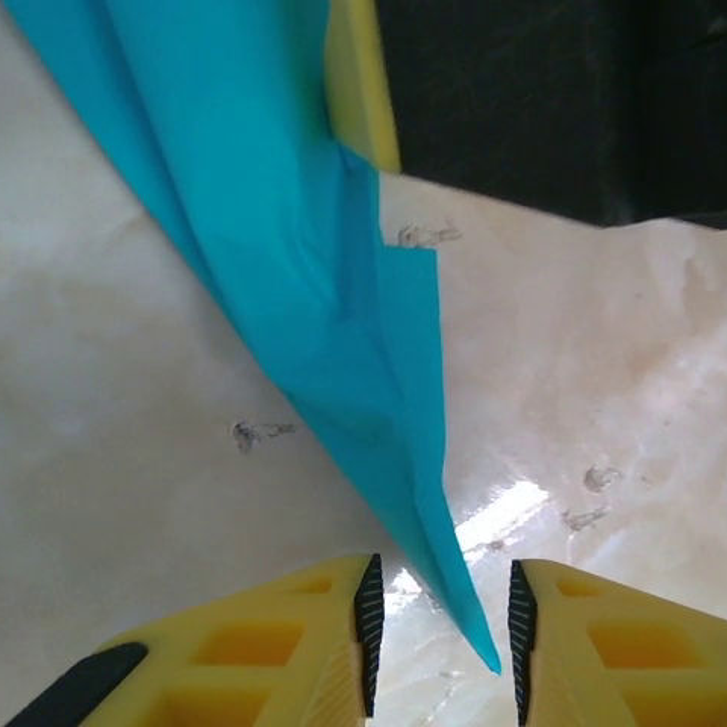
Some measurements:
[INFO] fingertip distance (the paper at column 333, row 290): 0.060 m
